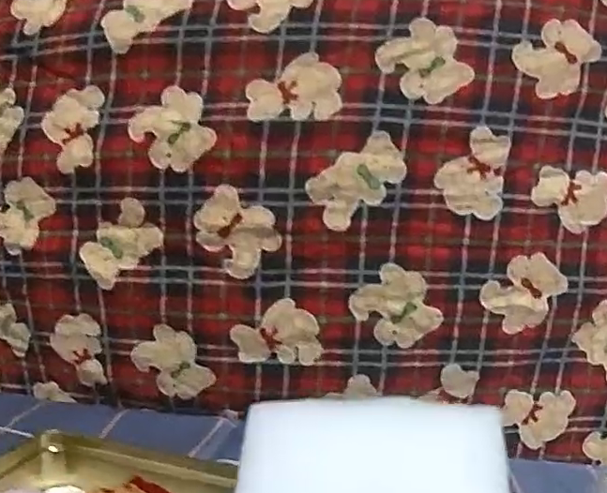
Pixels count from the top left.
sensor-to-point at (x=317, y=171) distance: 0.459 m
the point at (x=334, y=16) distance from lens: 0.447 m
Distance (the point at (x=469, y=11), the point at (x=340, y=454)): 0.429 m
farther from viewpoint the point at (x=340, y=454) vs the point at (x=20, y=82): The point at (x=20, y=82)
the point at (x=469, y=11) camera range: 0.437 m
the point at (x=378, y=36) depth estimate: 0.445 m
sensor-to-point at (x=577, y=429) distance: 0.476 m
